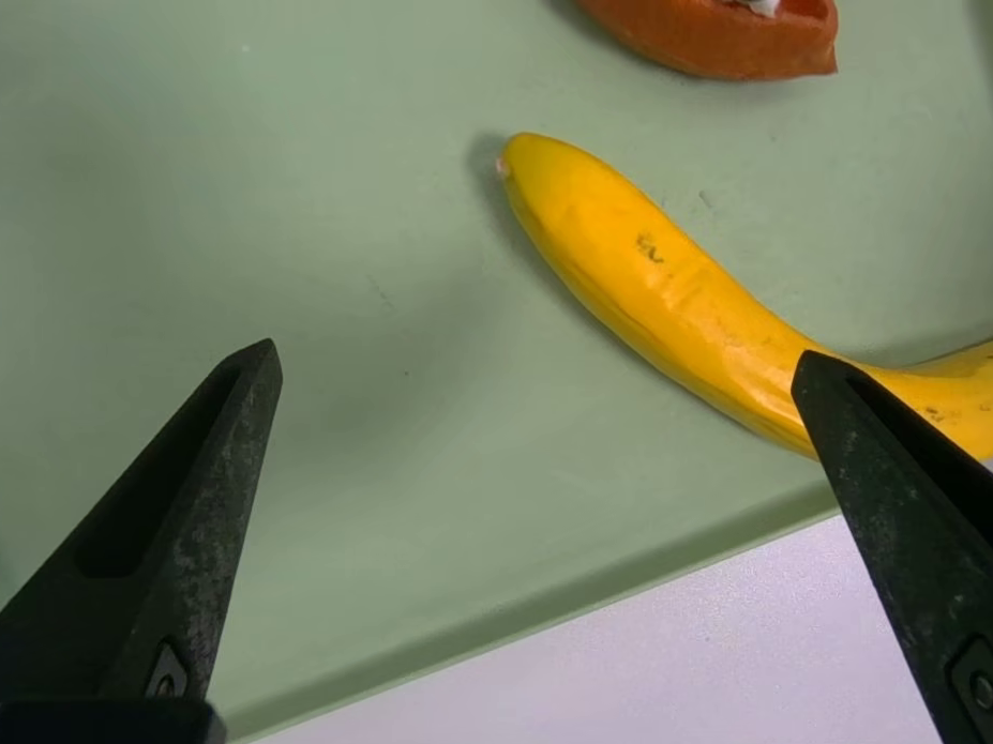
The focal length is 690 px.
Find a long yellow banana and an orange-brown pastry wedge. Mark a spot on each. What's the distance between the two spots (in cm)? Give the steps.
Long yellow banana: at (686, 300), depth: about 19.4 cm
Orange-brown pastry wedge: at (719, 39), depth: about 19.3 cm
Offset across the image: about 7.4 cm
Depth offset = 19.4 - 19.3 = 0.1 cm
Straight-line distance = sqrt(offset across the image^2 + depth offset^2) = sqrt(7.4^2 + 0.1^2) = 7.4 cm
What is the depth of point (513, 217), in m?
0.23
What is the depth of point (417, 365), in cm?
23.1
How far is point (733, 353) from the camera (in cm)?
19.6
